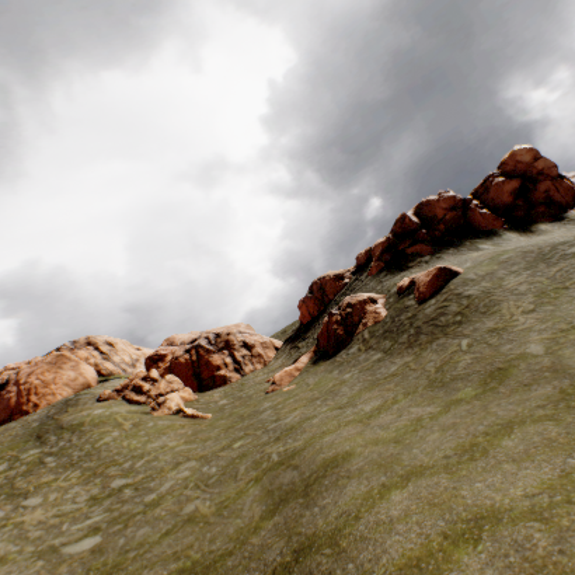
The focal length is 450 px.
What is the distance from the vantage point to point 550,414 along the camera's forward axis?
34.5 feet

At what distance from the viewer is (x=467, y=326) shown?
19910mm

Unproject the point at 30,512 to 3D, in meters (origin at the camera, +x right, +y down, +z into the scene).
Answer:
(-11.01, 9.89, 21.17)

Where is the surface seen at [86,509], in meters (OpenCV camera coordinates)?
(-8.34, 9.50, 20.26)

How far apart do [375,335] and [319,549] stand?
18.0 m

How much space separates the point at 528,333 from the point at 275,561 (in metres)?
12.1

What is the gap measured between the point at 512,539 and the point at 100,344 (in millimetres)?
70524

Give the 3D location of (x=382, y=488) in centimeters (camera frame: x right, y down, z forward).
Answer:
(229, 479, 1034)

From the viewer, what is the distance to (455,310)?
71.7 ft

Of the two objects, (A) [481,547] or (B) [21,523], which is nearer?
(A) [481,547]

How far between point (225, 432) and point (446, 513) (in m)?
17.7

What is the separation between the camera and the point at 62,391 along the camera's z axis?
4279cm

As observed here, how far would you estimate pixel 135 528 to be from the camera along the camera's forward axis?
54.6 ft

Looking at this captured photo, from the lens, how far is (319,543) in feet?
31.7

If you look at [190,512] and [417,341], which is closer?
[190,512]

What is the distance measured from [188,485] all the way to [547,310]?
16.2 meters

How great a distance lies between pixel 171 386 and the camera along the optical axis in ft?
117

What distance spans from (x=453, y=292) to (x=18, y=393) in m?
38.3

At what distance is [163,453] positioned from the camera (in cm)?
2349

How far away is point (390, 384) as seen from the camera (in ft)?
62.1

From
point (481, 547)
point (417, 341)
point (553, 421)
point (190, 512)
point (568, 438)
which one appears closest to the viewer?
point (481, 547)

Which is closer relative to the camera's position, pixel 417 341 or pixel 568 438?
pixel 568 438

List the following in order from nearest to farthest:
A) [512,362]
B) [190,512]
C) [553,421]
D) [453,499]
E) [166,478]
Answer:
[453,499], [553,421], [512,362], [190,512], [166,478]
